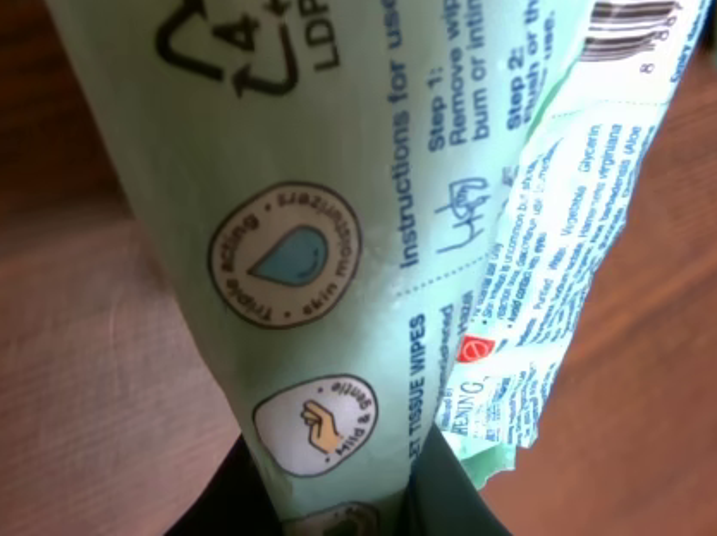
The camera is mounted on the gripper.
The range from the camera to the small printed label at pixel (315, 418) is 6 centimetres.
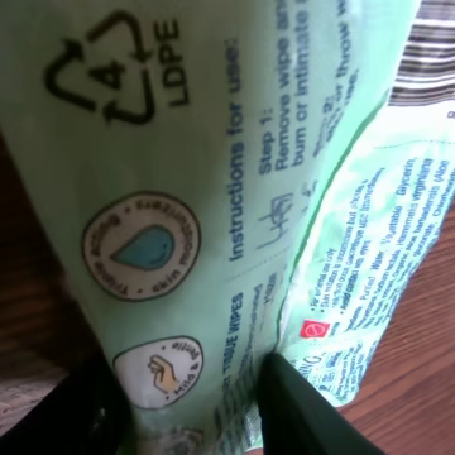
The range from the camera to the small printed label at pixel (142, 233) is 6 centimetres.
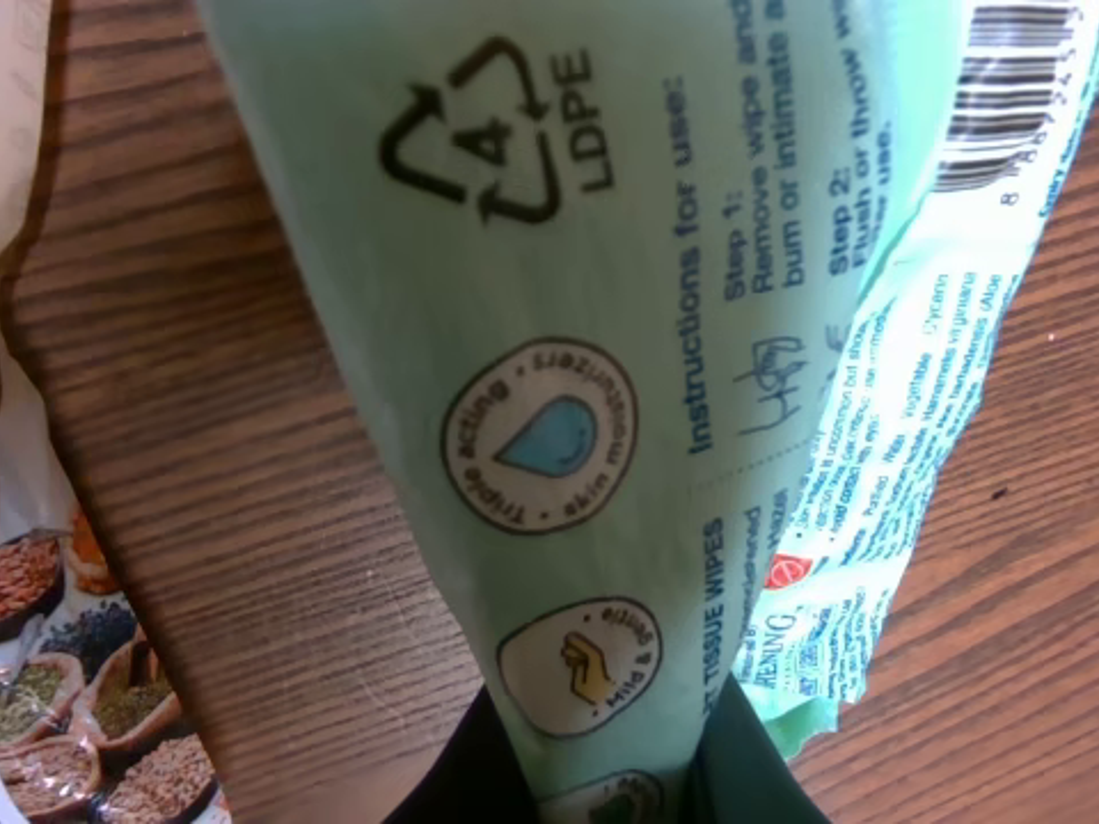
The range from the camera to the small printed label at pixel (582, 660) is 6 centimetres.
